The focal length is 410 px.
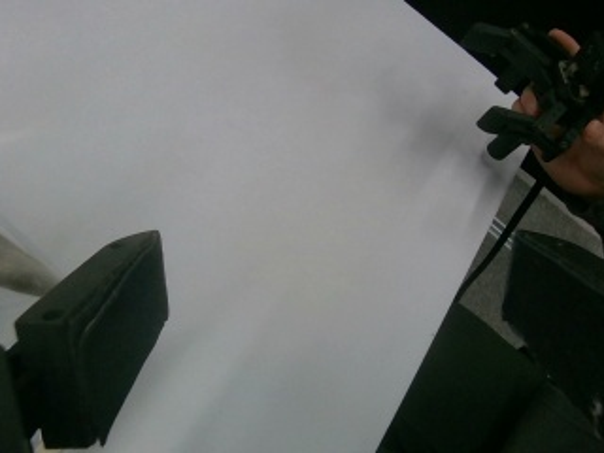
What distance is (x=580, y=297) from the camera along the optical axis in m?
0.07

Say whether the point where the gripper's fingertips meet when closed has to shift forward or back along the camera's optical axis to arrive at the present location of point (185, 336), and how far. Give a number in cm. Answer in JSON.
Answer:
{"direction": "forward", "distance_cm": 15.3}

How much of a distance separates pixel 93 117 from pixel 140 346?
0.29 metres

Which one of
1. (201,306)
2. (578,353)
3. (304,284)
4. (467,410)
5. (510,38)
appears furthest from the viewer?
(467,410)

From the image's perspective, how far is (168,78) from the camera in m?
0.36

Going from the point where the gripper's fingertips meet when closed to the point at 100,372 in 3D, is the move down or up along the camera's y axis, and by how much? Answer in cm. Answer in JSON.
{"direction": "down", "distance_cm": 1.7}

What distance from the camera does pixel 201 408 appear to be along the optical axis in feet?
0.82

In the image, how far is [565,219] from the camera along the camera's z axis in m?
1.71

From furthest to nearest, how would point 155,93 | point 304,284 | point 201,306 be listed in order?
point 155,93
point 304,284
point 201,306

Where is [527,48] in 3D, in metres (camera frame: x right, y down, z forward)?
(0.208, -0.164, 0.378)

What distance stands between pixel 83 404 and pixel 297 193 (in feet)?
0.98

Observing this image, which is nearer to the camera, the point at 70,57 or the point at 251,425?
the point at 251,425

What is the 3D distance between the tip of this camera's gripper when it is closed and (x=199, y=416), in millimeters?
189

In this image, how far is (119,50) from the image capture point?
351 millimetres

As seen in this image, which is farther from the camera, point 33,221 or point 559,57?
point 559,57

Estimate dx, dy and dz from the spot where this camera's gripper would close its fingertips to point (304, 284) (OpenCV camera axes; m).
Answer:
(-0.006, 0.038, 0.205)

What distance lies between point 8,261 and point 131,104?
0.15m

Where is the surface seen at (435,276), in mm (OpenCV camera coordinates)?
(120, 45, 373)

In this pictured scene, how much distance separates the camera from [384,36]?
1.704 feet

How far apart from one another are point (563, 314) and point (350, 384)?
0.785 ft

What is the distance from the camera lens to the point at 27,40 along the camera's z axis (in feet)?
1.05

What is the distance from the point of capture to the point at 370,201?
1.261 feet

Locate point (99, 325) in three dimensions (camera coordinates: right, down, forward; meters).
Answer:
(-0.033, 0.016, 0.065)

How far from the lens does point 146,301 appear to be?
82mm

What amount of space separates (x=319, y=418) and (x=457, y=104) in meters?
0.41

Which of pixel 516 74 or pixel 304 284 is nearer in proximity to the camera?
pixel 304 284

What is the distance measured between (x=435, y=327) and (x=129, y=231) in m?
0.26
